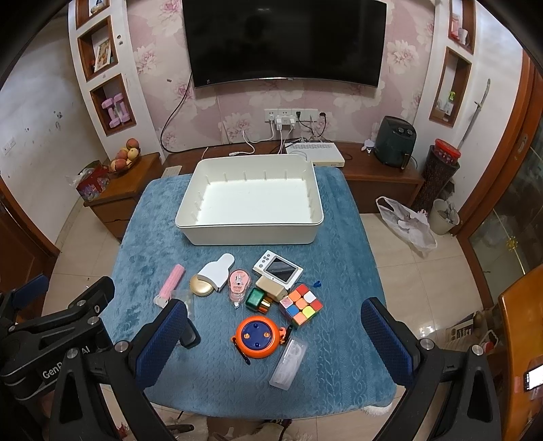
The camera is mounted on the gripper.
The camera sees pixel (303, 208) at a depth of 52.9 centimetres.
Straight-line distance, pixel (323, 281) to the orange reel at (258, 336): 17.5 centimetres.
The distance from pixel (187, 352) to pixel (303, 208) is 43.0 centimetres.
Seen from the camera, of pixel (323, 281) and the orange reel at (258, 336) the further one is pixel (323, 281).
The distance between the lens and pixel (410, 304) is 100.6 centimetres.
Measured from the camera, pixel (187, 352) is 33.5 centimetres away.
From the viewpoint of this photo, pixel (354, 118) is 114.1 centimetres away.
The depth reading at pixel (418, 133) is 108.0 centimetres.
